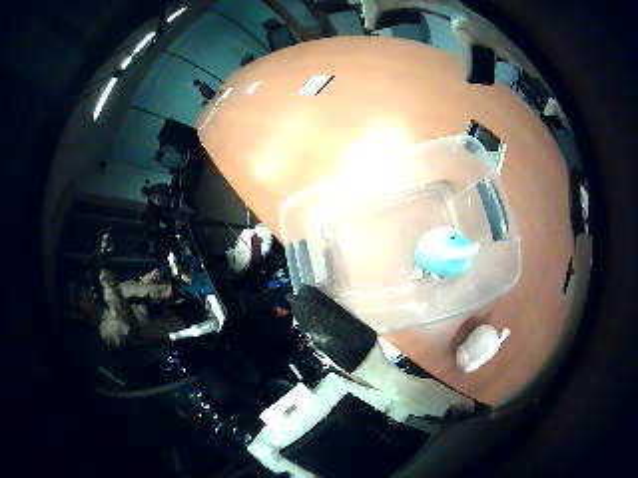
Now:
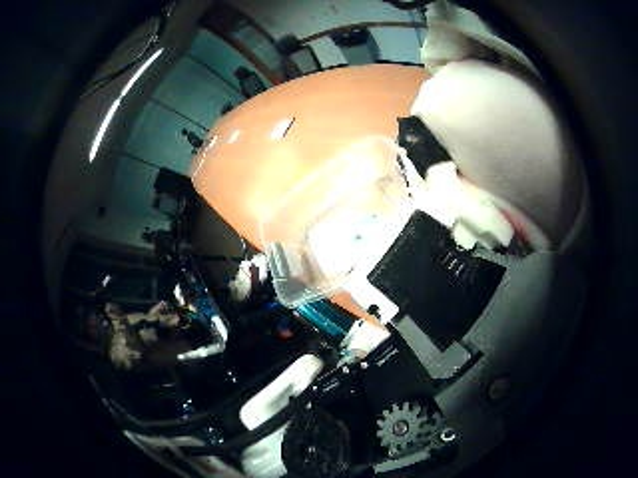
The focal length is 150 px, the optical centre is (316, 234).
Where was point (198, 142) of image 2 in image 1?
[211, 93]
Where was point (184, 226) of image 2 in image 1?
[185, 180]
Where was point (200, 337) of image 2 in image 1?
[193, 314]
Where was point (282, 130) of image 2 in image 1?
[313, 88]
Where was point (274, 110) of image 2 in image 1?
[306, 65]
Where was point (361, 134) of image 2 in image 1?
[423, 118]
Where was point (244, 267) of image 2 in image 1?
[245, 237]
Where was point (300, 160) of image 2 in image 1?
[337, 127]
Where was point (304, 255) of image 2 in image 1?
[329, 256]
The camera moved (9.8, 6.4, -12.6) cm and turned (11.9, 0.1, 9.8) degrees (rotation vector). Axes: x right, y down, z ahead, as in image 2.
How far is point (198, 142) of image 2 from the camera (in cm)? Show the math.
Same point in image 1: (211, 93)
Lens distortion: too large to triangulate
Depth by eye ≈ 316.7 cm
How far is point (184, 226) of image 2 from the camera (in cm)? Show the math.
Same point in image 1: (185, 180)
Lens distortion: too large to triangulate
Depth by eye ≈ 348.4 cm
